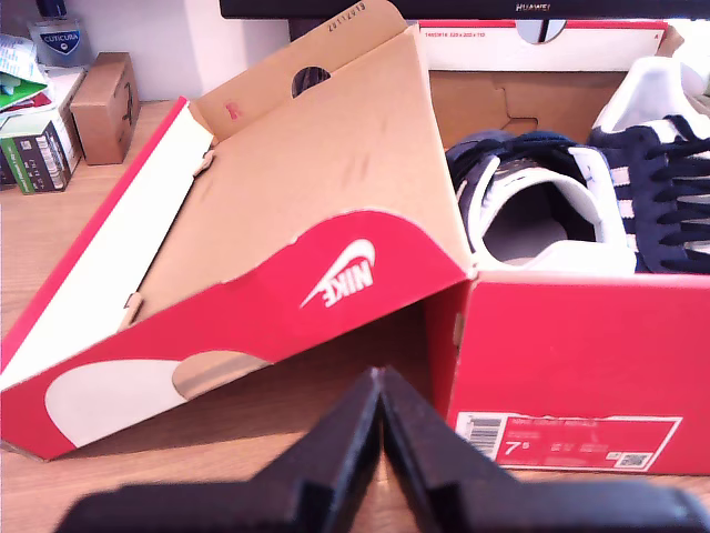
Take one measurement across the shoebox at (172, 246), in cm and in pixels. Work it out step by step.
Real size ≈ 22.2 cm
Endpoints: (25, 311), (436, 130)
Size in pixels = √((436 - 25)² + (311 - 130)²) = 449 px
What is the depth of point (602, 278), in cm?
16.1
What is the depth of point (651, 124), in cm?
32.0
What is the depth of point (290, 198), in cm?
28.7
